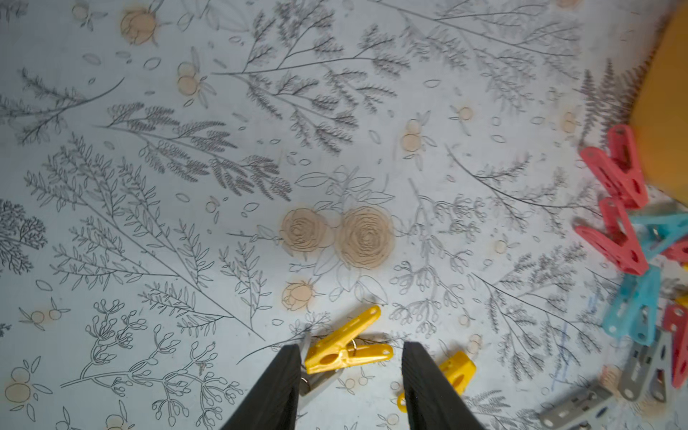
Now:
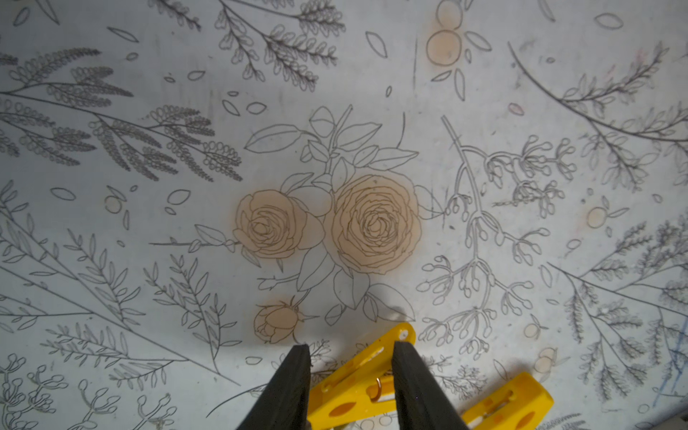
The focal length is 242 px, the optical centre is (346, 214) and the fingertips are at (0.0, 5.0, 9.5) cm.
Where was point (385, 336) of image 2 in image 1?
[363, 313]
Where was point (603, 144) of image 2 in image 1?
[501, 203]
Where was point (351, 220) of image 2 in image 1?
[352, 232]
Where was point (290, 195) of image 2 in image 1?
[317, 213]
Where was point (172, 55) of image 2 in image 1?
[264, 130]
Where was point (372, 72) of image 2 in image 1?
[371, 151]
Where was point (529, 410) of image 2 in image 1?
[460, 373]
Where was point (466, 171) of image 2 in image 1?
[422, 210]
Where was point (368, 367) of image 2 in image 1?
[348, 332]
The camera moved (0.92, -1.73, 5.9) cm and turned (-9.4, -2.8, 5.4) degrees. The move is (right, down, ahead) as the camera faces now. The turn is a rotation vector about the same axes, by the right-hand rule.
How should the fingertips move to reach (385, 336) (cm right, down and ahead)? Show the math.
Same point in image 1: (363, 313)
Lens distortion: small
Corrected for the turn = (363, 313) rotated by (9.4, 2.8, -5.4) degrees = (381, 267)
Parallax in y = 267 - 336 = -69 px
Pixels from centre = 267 - 214 = 53 px
Depth = (focal length × move down - pixels from centre × move ahead) / parallax = (242 × (-1.73) - 53 × 5.9) / (-69) = (-418.66 - 312.7) / (-69) = -731.36 / (-69) = 10.6 cm
Right of the camera ≈ 1.7 cm
Down from the camera ≈ 5.0 cm
From the fingertips = (right, down, depth) - fingertips = (1.7, 5.0, 10.6) - (0.0, 5.0, 9.5) = (1.7, 0.0, 1.1) cm
Between the fingers? maybe
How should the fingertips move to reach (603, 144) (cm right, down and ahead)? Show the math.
Same point in image 1: (501, 203)
Lens distortion: small
Corrected for the turn = (501, 203) rotated by (9.4, 2.8, -5.4) degrees = (519, 145)
Parallax in x = 519 - 603 = -84 px
Pixels from centre = 519 - 346 = 173 px
Depth = (focal length × move right - pixels from centre × move ahead) / parallax = (242 × 0.92 - 173 × 5.9) / (-84) = (222.64 - 1020.7) / (-84) = -798.06 / (-84) = 9.5 cm
Right of the camera = (x - centre x) × depth / focal length = (603 - 346) × 9.5 / 242 = 10.1 cm
Down from the camera = (y - centre y) × depth / focal length = (144 - 214) × 9.5 / 242 = -2.7 cm
From the fingertips = (right, down, depth) - fingertips = (10.1, -2.7, 9.5) - (0.0, 5.0, 9.5) = (10.1, -7.7, 0.0) cm
Between the fingers? no
